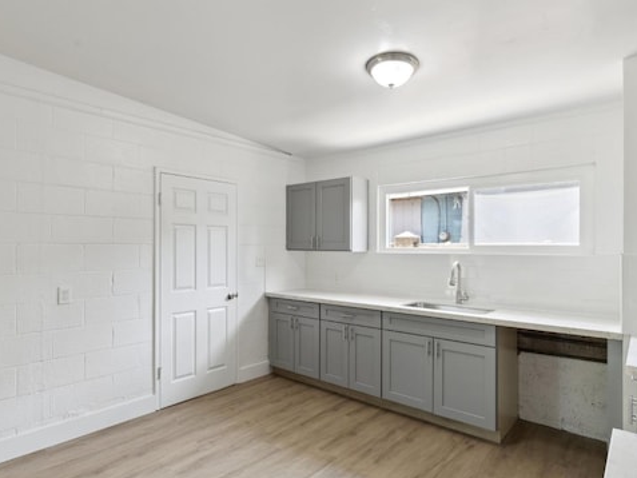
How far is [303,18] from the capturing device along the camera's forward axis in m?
2.08

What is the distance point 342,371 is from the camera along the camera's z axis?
12.4 ft

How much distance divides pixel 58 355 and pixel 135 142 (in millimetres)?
1712

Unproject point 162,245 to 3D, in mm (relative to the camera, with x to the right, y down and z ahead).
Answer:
(-1340, 50, 3521)

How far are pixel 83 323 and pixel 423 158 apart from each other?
3255 millimetres

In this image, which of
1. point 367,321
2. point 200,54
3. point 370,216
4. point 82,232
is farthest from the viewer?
point 370,216

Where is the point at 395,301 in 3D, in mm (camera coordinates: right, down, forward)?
(719, 576, 3861)

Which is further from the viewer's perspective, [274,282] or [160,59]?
[274,282]

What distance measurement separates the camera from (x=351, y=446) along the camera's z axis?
9.60 ft

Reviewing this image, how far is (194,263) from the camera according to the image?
378cm

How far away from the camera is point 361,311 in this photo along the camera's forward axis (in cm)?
366

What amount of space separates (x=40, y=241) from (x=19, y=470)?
1443mm

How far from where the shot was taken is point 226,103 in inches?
130

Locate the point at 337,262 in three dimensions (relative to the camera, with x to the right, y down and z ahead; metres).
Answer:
(0.21, 0.26, 4.67)

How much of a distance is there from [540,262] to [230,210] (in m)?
2.80

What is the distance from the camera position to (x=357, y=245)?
13.9 feet

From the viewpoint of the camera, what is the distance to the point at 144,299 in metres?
3.41

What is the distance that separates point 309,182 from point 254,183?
2.12 feet

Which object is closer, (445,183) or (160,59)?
(160,59)

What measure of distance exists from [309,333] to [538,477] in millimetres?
2165

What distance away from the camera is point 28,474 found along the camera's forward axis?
2522 millimetres

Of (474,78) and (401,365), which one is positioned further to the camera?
(401,365)

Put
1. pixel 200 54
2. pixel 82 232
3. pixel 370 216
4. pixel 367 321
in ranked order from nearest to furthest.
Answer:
1. pixel 200 54
2. pixel 82 232
3. pixel 367 321
4. pixel 370 216
